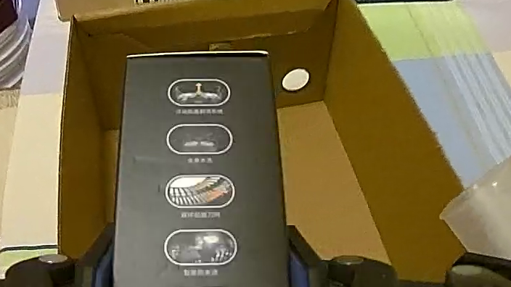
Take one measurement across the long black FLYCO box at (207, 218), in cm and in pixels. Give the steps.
Physical size ≈ 4.1 cm
Edges: (116, 218), (284, 218)
Size in pixels = 284 - 116 = 168 px
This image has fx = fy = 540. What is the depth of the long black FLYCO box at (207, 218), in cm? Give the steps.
Depth = focal length × physical size / size in pixels = 540 × 4.1 / 168 = 13.2 cm
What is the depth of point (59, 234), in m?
0.26
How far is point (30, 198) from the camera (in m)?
0.43
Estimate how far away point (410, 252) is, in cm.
34.0
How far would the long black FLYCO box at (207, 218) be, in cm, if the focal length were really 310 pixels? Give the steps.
Depth = focal length × physical size / size in pixels = 310 × 4.1 / 168 = 7.6 cm
